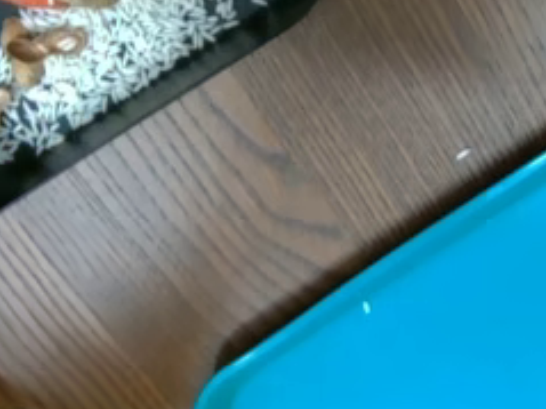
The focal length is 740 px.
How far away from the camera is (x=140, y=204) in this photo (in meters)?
0.333

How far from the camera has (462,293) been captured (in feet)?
1.043

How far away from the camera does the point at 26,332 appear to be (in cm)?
37.0

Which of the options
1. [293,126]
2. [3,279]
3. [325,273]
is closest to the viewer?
[293,126]

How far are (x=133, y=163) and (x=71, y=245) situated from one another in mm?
50

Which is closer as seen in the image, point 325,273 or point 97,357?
point 325,273

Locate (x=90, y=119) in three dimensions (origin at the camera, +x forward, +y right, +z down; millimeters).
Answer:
(322, -72, -35)

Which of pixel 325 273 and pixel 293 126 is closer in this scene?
pixel 293 126

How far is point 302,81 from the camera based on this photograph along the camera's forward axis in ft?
0.981

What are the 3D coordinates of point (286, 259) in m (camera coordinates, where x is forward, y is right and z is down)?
(0.330, 0.007, 0.024)

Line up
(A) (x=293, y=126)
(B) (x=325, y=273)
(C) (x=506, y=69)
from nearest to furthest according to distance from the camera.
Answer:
(C) (x=506, y=69)
(A) (x=293, y=126)
(B) (x=325, y=273)

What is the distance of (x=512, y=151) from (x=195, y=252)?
144mm

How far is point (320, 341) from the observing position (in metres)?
0.341

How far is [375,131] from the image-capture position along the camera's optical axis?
0.301 m

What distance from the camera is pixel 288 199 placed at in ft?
1.047

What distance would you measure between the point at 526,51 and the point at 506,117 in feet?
0.091

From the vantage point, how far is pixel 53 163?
12.91 inches

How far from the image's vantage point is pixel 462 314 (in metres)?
0.321

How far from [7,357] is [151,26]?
0.582 feet

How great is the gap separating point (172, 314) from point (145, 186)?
0.062 m

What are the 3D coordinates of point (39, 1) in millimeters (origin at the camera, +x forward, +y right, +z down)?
(293, -84, -75)

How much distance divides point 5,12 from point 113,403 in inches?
7.26

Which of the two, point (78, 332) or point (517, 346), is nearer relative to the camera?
point (517, 346)
